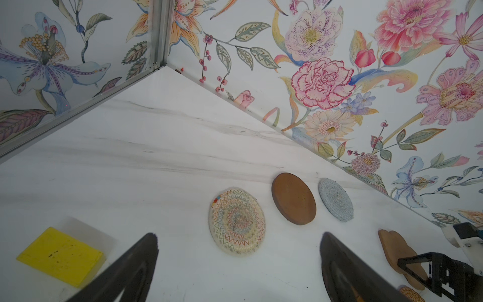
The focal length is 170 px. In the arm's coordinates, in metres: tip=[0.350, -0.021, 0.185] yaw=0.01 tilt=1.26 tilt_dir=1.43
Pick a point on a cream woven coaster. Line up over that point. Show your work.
Cream woven coaster: at (236, 221)
Where the gripper would land: (181, 285)
Error right in the image ≈ 0.072 m
Error up in the image ≈ 0.084 m
Image right, in the arm's axes = (cos(yaw), sin(yaw)) = (cos(0.01), sin(0.01)) = (1.000, 0.010)
Image up, in the arm's axes = (-sin(yaw), cos(yaw)) = (-0.010, 1.000)
Move = error right · image right + error up · image up = 0.072 · (1.000, 0.010) + 0.084 · (-0.010, 1.000) = (0.071, 0.085) m
Target = tip + move = (0.350, -0.021) + (0.071, 0.085) = (0.421, 0.064) m
Distance to move = √(0.071² + 0.085²) = 0.111 m
Lined up already (within 0.02 m)? 0.111 ≥ 0.02, so no
